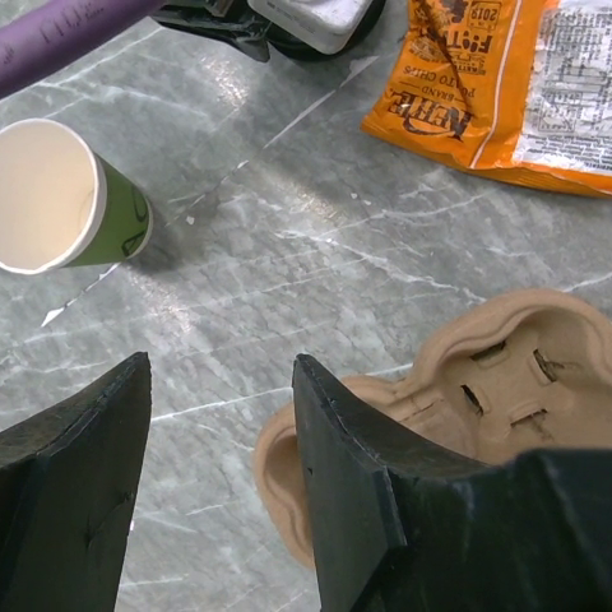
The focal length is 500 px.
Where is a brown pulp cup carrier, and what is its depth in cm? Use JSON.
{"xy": [531, 370], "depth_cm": 30.3}
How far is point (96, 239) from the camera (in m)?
0.299
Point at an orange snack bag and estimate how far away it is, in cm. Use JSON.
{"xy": [508, 89], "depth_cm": 30.6}
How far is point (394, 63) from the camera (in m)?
0.346
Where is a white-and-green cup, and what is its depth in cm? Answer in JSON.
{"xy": [49, 204], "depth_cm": 33.2}
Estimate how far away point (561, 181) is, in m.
0.302
